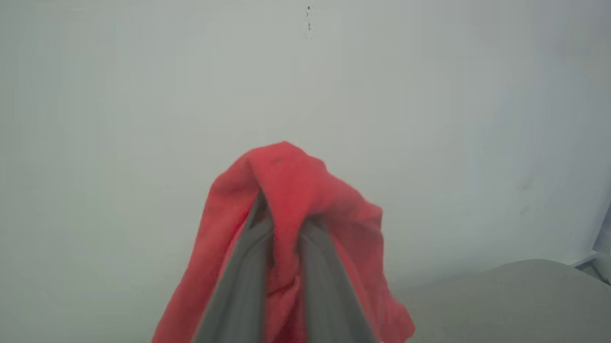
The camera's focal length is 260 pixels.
Question: hey which is further back, the spot at pixel (531,282) or the spot at pixel (421,293)
Answer: spot at pixel (421,293)

Question: Using depth, how far is the spot at pixel (421,293) from the spot at pixel (136,98), in cm? Just the number.
Answer: 74.8

Question: In this photo, does the spot at pixel (136,98) lie less than 23 centimeters from the point the shot was taken from? Return a boolean.
Answer: False

Question: What depth would a depth sensor at the camera report for the spot at pixel (459,181), in cm? Just the number.
Answer: 60.0

Question: Please estimate how far the spot at pixel (408,162) lies from the spot at pixel (500,292). (Unit: cm) Just the number.
Answer: 32.0

Question: Give me the direct distance from the spot at pixel (364,52) to the spot at pixel (531,282). (Unit: cm) Just the number.
Answer: 59.9

